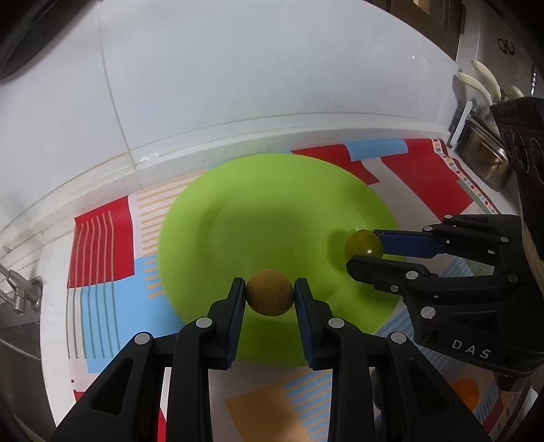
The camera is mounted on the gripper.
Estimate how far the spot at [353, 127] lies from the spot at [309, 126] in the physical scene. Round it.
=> It comes to 7 centimetres.
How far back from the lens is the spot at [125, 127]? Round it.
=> Depth: 16 centimetres.
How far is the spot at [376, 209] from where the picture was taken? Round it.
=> 19 centimetres or so.
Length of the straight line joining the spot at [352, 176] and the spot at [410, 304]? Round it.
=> I'd say 17 centimetres.
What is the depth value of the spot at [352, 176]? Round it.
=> I'd estimate 22 centimetres.
